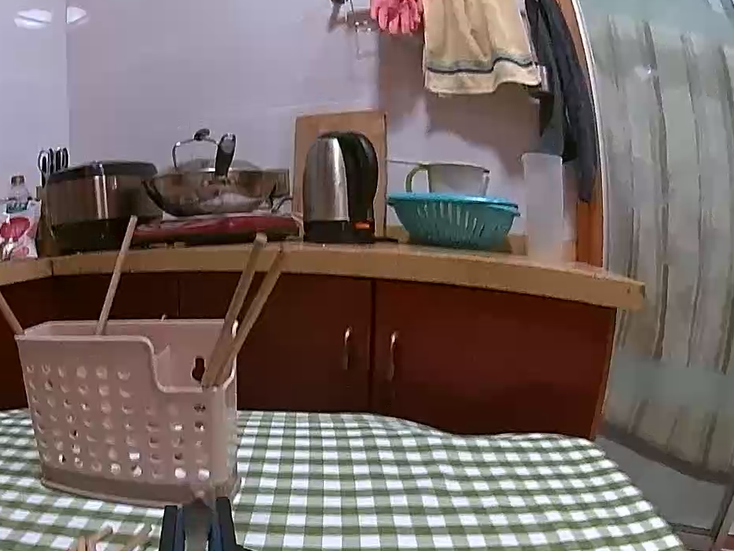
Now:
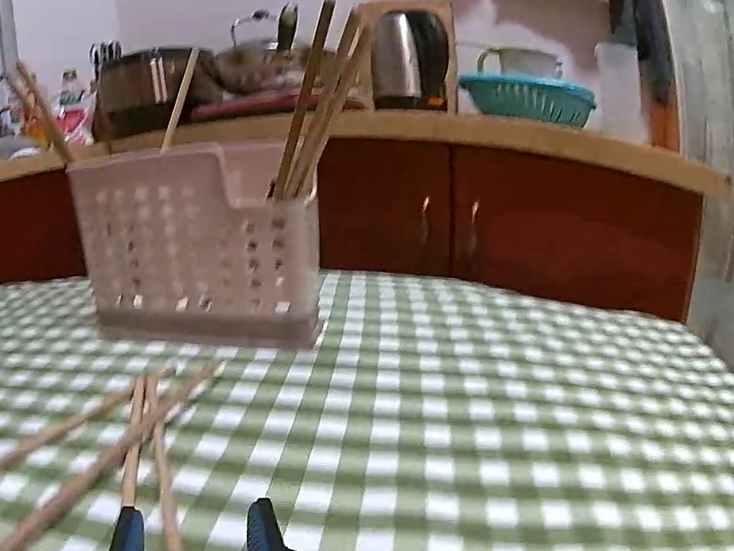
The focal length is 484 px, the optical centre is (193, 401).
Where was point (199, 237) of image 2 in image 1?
[131, 415]
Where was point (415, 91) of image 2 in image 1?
[343, 216]
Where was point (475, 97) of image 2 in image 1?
[402, 215]
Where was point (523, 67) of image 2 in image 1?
[451, 182]
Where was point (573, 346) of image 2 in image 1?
[471, 485]
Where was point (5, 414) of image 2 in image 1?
out of view
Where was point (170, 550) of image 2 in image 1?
out of view
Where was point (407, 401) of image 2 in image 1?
out of view
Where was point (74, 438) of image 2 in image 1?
out of view
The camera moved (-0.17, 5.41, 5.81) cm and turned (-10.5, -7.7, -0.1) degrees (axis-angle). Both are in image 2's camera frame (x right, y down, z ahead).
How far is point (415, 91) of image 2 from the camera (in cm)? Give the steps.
Same point in image 1: (343, 216)
Lens distortion: too large to triangulate
Estimated depth ≈ 66.0 cm
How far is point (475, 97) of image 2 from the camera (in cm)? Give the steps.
Same point in image 1: (402, 215)
Lens distortion: too large to triangulate
Estimated depth ≈ 67.4 cm
